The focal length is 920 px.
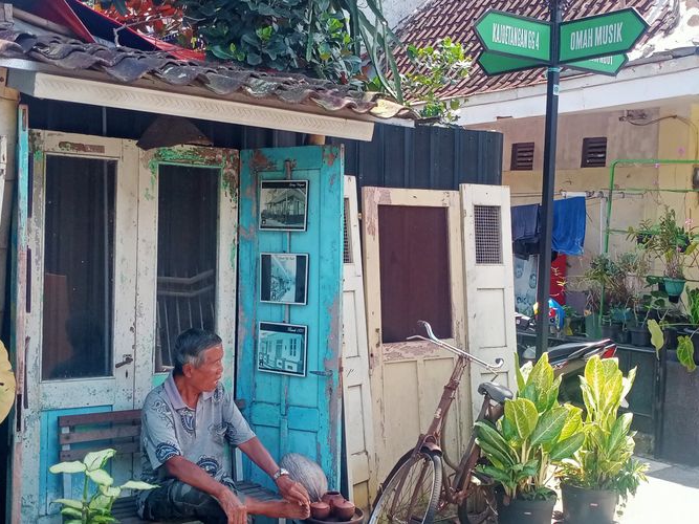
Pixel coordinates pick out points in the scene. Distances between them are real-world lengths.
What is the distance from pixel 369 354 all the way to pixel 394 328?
38 cm

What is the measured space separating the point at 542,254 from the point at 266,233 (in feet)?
6.05

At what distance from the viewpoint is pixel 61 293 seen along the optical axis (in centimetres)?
492

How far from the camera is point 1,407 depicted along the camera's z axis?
3.83m

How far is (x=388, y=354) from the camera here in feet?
20.2

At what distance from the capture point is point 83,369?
4974mm

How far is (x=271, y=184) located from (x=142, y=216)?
2.58 ft

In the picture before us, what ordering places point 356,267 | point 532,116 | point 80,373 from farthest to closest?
point 532,116
point 356,267
point 80,373

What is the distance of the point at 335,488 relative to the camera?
16.8ft

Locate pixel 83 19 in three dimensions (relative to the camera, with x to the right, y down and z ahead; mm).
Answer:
(-1785, -1628, 6168)

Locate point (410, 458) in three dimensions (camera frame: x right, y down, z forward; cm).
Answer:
(37, 121, 564)

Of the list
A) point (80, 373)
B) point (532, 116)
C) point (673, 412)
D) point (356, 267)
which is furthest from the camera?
point (532, 116)

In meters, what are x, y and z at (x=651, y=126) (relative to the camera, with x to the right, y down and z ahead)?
(3.38, -1.52, 10.25)

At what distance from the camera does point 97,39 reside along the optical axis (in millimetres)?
6030

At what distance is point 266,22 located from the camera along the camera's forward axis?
6411 mm

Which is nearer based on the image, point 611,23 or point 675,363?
point 611,23

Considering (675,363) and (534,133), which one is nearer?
(675,363)

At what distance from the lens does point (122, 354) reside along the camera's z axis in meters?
5.07

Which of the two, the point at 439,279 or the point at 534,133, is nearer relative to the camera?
the point at 439,279

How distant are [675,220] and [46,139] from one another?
6958mm

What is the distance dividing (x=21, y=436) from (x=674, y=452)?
606 centimetres

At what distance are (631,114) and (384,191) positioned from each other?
17.6ft

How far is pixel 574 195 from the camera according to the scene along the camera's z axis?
1089 centimetres
